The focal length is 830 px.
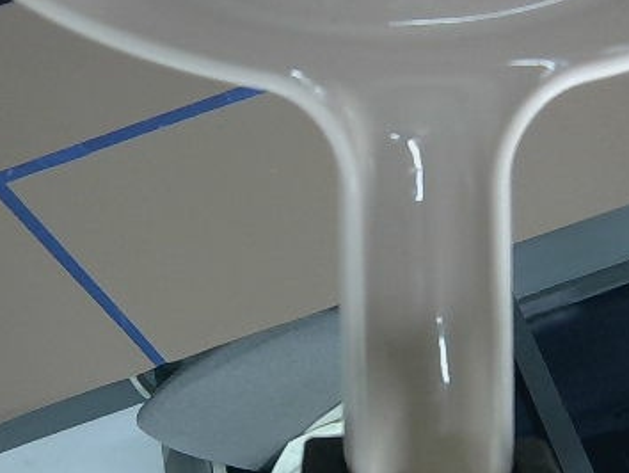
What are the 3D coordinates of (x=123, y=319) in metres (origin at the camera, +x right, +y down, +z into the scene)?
(-0.142, 0.062, 0.630)

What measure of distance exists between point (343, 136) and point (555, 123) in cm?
44.9

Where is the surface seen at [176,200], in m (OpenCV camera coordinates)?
(-0.089, -0.023, 0.549)

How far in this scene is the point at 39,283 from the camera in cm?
58.1

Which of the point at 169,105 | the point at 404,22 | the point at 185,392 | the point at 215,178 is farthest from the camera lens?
the point at 185,392

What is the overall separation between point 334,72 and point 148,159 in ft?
1.227

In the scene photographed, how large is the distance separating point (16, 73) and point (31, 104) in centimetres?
2.1

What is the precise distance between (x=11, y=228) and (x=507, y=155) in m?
0.448

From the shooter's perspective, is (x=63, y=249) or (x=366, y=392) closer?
(x=366, y=392)

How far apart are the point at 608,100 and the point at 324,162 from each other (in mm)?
201

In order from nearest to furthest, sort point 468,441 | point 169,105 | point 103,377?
point 468,441, point 169,105, point 103,377

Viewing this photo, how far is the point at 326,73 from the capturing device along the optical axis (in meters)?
0.158

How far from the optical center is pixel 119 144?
504mm

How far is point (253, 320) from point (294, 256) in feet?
0.257

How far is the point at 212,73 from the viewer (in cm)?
15.6

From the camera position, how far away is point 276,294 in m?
0.646

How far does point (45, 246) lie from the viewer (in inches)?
21.87

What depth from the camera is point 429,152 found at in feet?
0.498

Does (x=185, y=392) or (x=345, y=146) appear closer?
(x=345, y=146)

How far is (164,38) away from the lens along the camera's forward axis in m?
0.162

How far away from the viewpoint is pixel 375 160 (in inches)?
6.01

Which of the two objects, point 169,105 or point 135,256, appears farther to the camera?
point 135,256

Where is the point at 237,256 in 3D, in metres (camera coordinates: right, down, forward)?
(-0.055, 0.015, 0.603)
